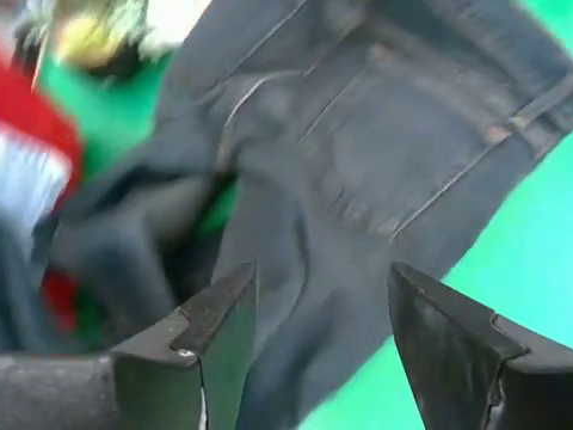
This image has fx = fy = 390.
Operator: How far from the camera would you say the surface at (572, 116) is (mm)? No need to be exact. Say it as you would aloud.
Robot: Three hundred forty-six millimetres
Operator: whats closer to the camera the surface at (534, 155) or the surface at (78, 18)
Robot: The surface at (534, 155)
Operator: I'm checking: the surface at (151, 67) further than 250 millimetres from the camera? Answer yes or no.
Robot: Yes
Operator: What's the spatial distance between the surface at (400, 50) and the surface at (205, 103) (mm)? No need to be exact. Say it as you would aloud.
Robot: One hundred ninety-eight millimetres
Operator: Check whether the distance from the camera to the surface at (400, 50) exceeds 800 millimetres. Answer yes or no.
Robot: No
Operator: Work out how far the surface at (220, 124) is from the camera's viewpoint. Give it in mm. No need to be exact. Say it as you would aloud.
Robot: Three hundred sixty-three millimetres
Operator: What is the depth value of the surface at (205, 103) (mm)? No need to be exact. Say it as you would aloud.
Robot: Three hundred sixty-nine millimetres
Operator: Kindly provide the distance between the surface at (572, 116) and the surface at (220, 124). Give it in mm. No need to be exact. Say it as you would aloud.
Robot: Three hundred nineteen millimetres
